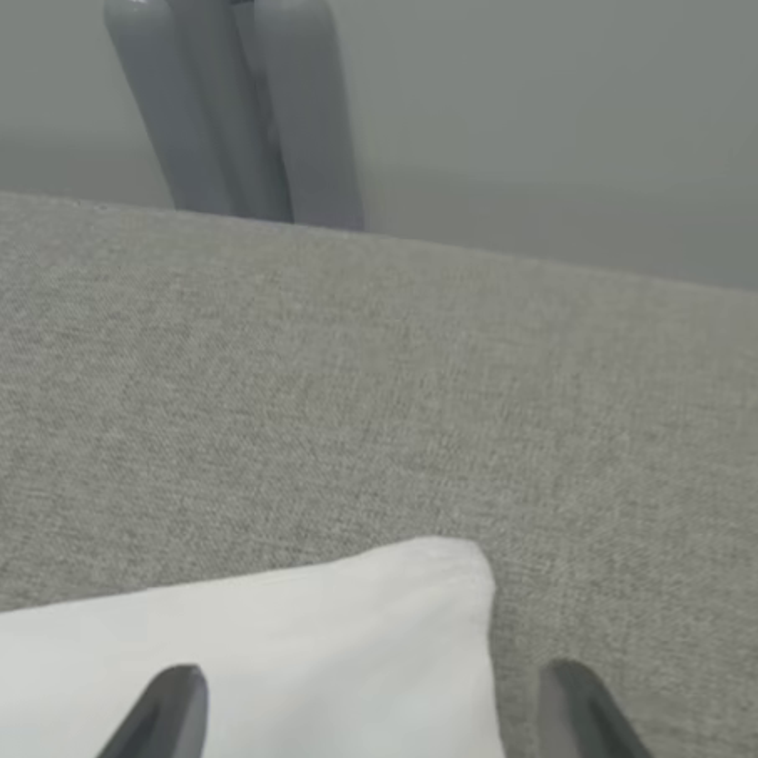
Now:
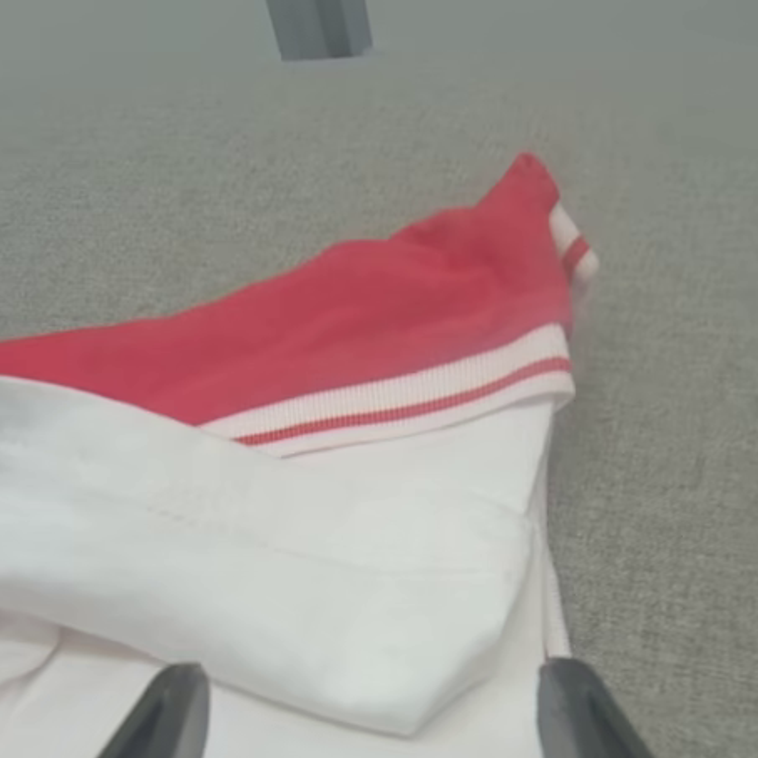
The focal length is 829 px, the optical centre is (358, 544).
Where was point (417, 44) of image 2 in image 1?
[333, 27]
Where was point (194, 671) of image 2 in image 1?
on the gripper
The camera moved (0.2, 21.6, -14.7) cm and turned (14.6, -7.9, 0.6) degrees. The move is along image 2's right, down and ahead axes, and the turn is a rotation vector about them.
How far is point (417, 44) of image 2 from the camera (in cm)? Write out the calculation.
Match in image 1: (333, 27)
Lens distortion: small
Corrected for the turn = (333, 27) rotated by (-14.6, 7.9, -0.6) degrees = (441, 283)
Parallax in y = 283 - 44 = 239 px
Pixels from centre = 283 - 544 = -261 px
Depth = (focal length · move down - pixels from centre · move ahead) / parallax = (829 · 21.6 - (-261) · (-14.7)) / 239 = (17906.4 - 3836.7) / 239 = 14069.7 / 239 = 58.9 cm
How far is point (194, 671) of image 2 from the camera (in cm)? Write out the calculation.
Match in image 1: it moves with the camera, so can't triangulate
Depth by eye ≈ 9.7 cm
